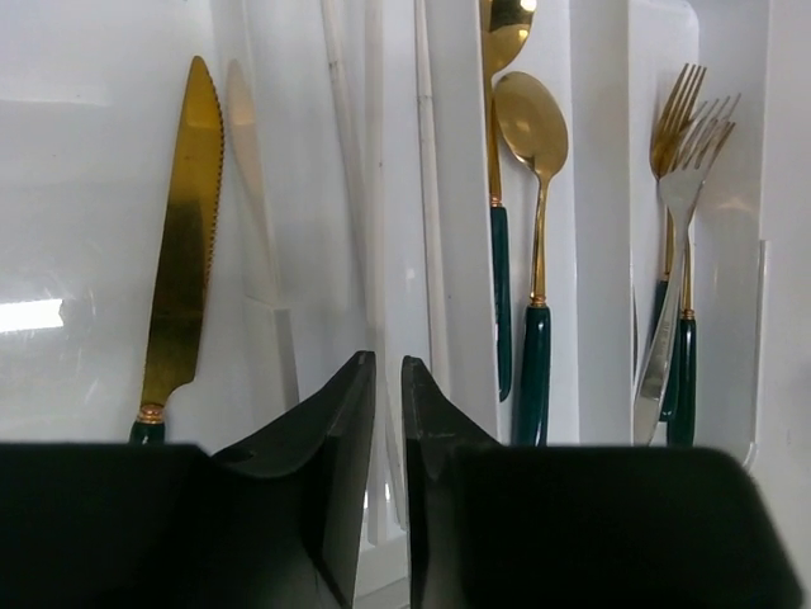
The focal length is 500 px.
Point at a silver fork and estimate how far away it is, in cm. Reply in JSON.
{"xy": [679, 187], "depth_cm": 26.8}
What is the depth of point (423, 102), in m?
0.19
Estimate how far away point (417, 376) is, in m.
0.12
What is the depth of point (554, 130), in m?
0.22
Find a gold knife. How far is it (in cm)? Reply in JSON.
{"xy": [186, 246], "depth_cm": 15.6}
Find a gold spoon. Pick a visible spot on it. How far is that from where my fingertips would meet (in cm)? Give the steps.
Where the fingertips would meet: pixel (385, 364), depth ≈ 14.9 cm
Gold spoon: pixel (530, 117), depth ≈ 20.9 cm
Ahead = object depth − fingertip depth = 20.9 − 14.9 = 6.0 cm
Right of the fingertips ≈ 5.9 cm
Down from the fingertips ≈ -9.7 cm
Distance = √(ahead² + right² + down²) = √(6.0² + 5.9² + (-9.7)²) = 12.8 cm
